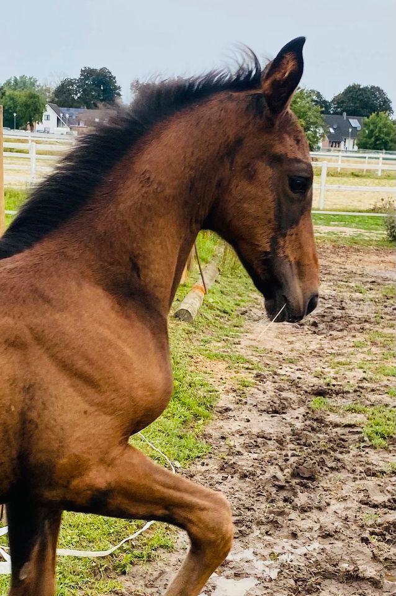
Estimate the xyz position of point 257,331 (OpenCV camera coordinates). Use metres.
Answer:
(0.77, 0.44, 8.17)

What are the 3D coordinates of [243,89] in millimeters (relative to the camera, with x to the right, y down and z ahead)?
(180, -835, 2537)

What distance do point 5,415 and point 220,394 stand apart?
4.09 m

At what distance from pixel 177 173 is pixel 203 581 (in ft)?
4.89

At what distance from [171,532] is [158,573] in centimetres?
40

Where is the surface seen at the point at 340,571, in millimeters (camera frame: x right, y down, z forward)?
(747, 1433, 3318)

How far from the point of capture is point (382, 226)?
1789cm

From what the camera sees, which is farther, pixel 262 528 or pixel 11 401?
pixel 262 528

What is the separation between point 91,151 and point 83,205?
224mm

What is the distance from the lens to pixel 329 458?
4688 mm

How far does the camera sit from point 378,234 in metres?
16.5

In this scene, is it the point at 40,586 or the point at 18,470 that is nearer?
the point at 18,470

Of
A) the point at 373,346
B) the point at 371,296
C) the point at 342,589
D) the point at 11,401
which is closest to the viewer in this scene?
the point at 11,401

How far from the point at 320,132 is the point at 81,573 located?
22.4 meters

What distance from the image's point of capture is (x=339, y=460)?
15.3 ft

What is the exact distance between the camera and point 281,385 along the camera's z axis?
6242mm

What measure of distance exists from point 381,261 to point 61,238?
38.5 ft

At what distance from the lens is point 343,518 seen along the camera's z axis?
3867 mm

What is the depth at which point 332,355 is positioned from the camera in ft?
23.7

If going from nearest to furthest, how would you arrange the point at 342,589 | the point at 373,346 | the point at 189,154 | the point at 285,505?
the point at 189,154 → the point at 342,589 → the point at 285,505 → the point at 373,346

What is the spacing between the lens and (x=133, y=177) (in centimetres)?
235

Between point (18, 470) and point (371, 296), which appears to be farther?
point (371, 296)

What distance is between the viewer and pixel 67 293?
84.0 inches
